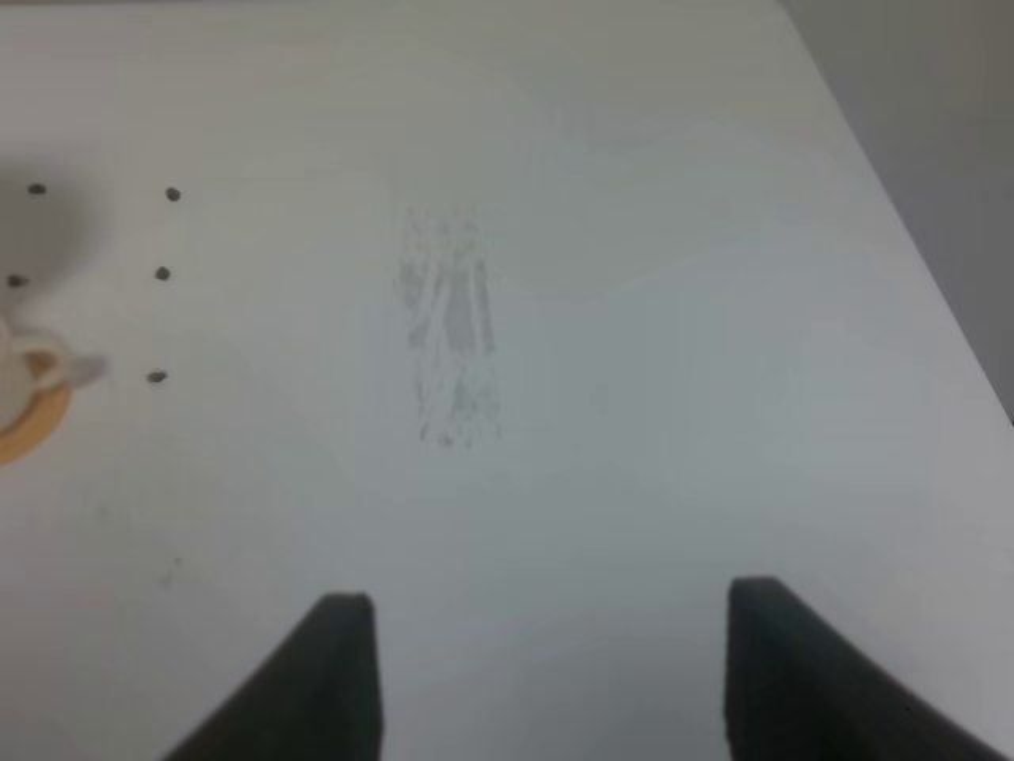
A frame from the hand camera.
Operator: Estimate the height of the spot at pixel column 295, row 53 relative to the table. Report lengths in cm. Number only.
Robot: 0.0
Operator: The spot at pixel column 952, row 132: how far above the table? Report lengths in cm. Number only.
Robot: 1.8
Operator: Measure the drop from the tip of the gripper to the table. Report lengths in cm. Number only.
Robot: 24.0
